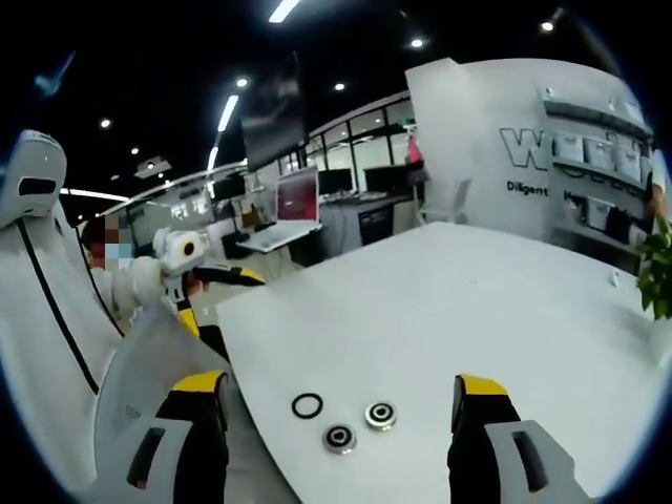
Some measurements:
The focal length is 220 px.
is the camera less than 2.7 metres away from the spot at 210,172 no
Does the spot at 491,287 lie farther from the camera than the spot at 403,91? no
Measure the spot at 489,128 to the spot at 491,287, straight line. I'd say 2.24 metres.
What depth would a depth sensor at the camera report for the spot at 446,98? Roughly 1.72 metres from the viewpoint.
